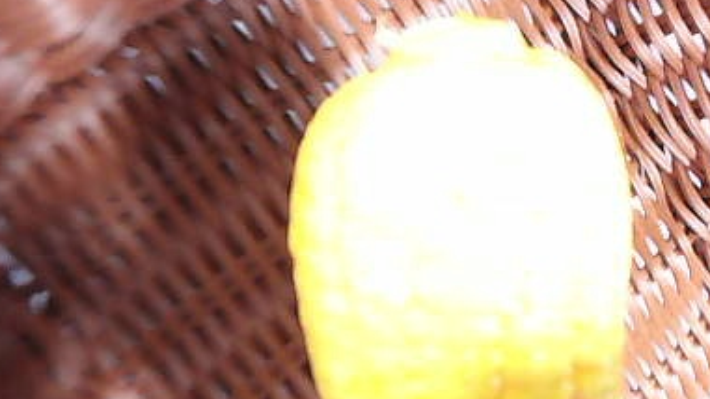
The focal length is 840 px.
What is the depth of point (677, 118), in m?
0.221
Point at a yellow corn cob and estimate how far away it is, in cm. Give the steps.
Location: (461, 191)
Opposite edges: (311, 363), (621, 359)
Size in pixels = sqrt((621 - 311)**2 + (363 - 359)**2) = 310 px
Physical size ~ 4.1 cm
Depth = focal length * physical size / size in pixels = 840 * 4.1 / 310 = 11.1 cm
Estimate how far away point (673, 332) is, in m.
0.240
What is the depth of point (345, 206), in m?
0.103
